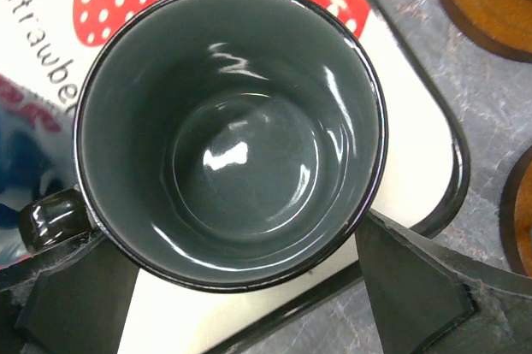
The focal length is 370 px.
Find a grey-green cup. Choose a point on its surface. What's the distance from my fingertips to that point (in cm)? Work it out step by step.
Where the fingertips would meet: at (249, 215), depth ≈ 15.0 cm
Grey-green cup: at (231, 133), depth ≈ 13.9 cm
Ahead = object depth - fingertip depth = 13.9 - 15.0 = -1.1 cm
Right of the fingertips ≈ -0.7 cm
Down from the fingertips ≈ -3.2 cm
Distance = sqrt(ahead^2 + right^2 + down^2) = sqrt((-1.1)^2 + (-0.7)^2 + (-3.2)^2) = 3.5 cm
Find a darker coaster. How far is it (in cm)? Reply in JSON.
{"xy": [525, 196], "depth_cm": 17.6}
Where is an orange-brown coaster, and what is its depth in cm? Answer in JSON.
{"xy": [530, 31], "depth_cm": 18.4}
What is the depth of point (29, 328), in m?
0.072
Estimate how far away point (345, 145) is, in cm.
11.8
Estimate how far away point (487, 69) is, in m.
0.194
